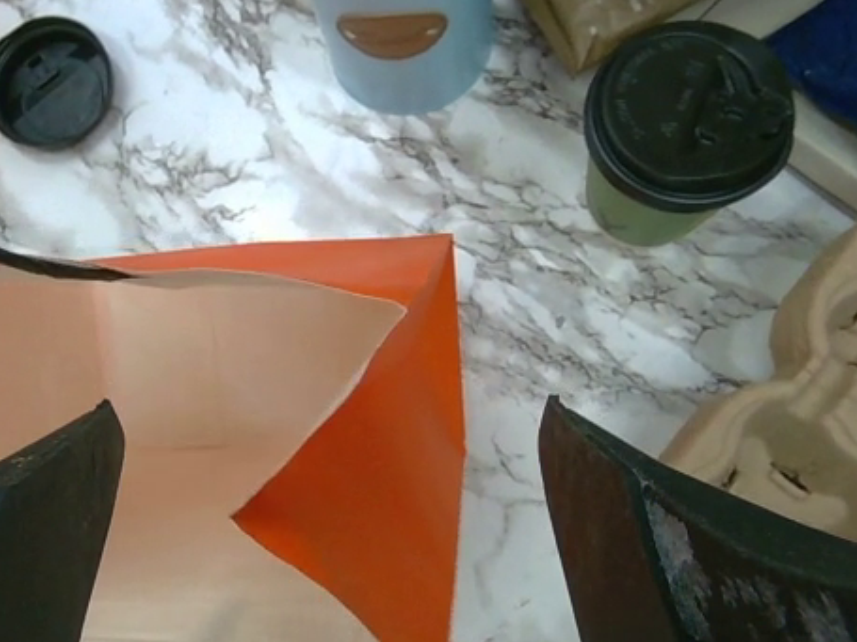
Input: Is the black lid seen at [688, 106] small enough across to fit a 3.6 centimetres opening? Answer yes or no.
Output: no
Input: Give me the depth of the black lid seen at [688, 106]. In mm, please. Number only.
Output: 322
